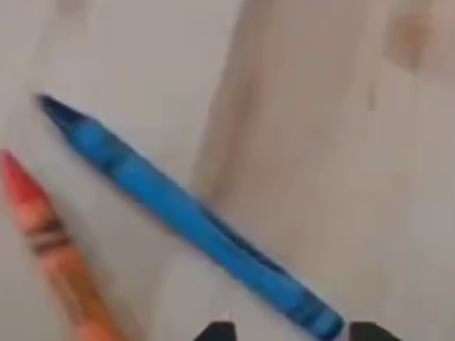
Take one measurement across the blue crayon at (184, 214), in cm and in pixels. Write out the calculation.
True size: about 9.1 cm
Edges: (38, 99), (335, 334)
Size in pixels = sqrt((335 - 38)^2 + (334 - 99)^2) = 379 px
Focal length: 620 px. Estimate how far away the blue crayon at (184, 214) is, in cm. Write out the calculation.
Distance = focal length * true size / size in pixels = 620 * 9.1 / 379 = 14.9 cm
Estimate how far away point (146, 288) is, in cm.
14.7
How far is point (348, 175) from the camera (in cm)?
17.1
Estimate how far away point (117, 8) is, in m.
0.15
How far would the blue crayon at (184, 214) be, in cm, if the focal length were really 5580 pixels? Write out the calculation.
Distance = focal length * true size / size in pixels = 5580 * 9.1 / 379 = 134.0 cm
